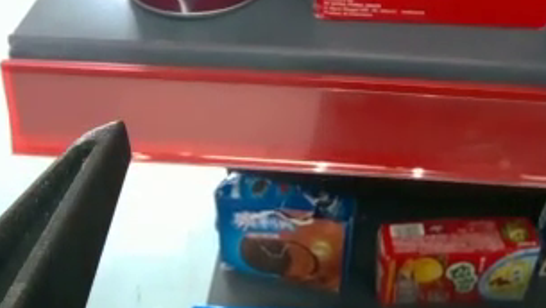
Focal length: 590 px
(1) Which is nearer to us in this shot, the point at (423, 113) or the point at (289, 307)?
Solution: point at (423, 113)
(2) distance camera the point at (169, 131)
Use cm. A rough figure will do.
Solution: 25
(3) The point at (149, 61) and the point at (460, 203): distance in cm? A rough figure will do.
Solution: 43
